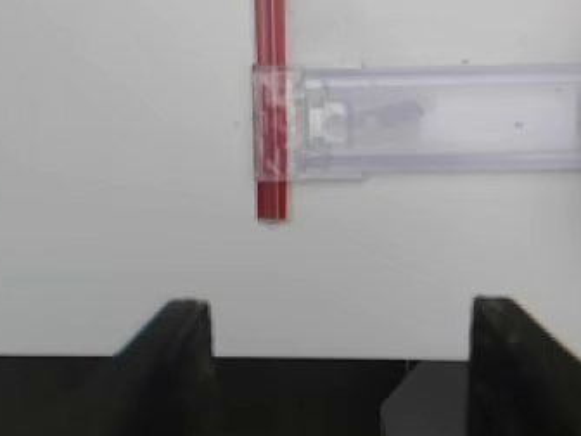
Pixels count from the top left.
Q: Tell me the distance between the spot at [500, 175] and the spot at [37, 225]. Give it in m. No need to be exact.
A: Roughly 0.16 metres.
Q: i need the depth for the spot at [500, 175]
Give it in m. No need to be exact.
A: Roughly 0.28 metres.
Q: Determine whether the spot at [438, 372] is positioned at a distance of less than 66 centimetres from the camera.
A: Yes.
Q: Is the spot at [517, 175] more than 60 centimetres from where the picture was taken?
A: No.
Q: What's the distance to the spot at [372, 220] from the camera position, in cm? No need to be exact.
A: Roughly 28 centimetres.
